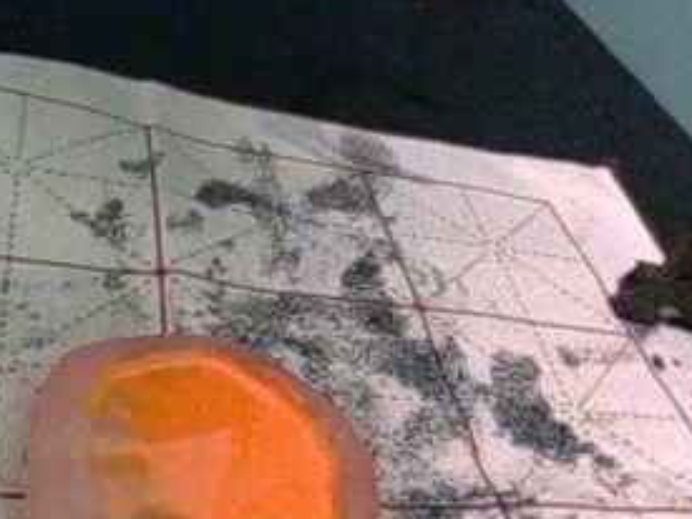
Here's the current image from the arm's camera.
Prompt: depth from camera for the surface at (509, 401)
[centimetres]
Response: 35.0 cm

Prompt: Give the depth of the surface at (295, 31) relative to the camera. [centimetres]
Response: 56.1 cm

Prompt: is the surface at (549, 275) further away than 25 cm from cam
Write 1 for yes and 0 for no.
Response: 1

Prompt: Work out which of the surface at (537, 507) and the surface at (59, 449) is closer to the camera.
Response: The surface at (59, 449)

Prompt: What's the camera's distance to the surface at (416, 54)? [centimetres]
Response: 59.4 cm

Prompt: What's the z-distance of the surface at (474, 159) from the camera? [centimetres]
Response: 50.0 cm

